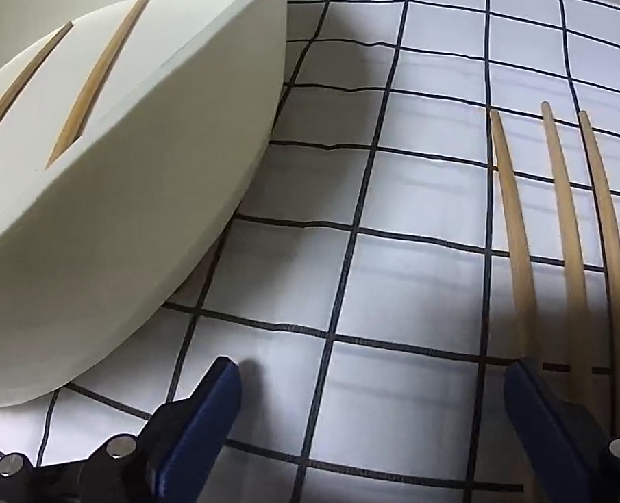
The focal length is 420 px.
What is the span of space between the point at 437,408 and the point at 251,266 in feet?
0.254

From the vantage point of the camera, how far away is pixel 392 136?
6.65 inches

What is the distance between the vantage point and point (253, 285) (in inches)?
5.60

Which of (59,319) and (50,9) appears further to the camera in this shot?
(50,9)

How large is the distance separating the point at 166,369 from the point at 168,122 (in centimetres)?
8.2

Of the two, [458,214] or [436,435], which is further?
[458,214]

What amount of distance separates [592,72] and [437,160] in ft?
0.409

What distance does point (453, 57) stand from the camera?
0.194 meters

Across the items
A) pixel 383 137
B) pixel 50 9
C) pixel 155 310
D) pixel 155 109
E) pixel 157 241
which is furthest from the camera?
pixel 50 9

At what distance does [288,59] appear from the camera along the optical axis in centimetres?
20.6

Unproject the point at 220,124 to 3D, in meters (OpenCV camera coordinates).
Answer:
(-0.024, -0.033, 0.104)

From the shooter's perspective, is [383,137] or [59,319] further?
[383,137]

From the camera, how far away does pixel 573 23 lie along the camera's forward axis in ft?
0.619

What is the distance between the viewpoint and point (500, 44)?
0.194 metres

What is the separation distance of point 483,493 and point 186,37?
0.231 metres

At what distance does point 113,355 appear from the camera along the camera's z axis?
5.27 inches

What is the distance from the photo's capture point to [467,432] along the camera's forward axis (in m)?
0.109

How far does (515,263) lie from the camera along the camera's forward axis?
0.134 metres

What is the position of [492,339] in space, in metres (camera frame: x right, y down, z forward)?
(0.057, 0.028, 0.122)

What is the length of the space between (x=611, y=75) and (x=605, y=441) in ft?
0.695

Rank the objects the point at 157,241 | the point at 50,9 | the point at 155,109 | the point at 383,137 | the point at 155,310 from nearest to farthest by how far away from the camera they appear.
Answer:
1. the point at 155,109
2. the point at 157,241
3. the point at 155,310
4. the point at 383,137
5. the point at 50,9

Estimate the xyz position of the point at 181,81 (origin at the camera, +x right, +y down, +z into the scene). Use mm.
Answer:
(-27, -34, 79)

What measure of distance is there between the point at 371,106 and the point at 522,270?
3.86 inches
